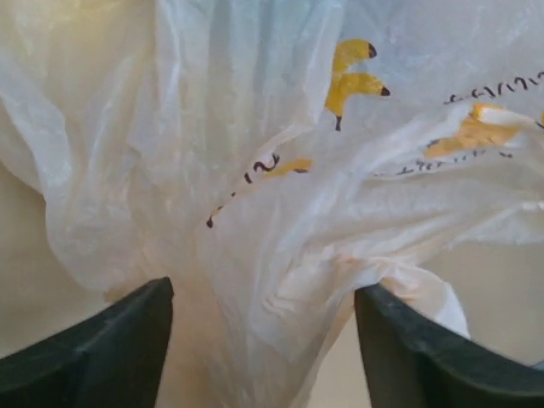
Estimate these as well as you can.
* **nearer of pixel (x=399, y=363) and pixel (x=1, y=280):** pixel (x=399, y=363)
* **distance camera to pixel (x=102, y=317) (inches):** 4
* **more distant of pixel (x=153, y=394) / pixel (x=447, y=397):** pixel (x=153, y=394)
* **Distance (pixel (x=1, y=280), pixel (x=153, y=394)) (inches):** 5
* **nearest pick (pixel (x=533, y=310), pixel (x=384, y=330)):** pixel (x=384, y=330)
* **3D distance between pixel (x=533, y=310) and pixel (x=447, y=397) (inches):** 25
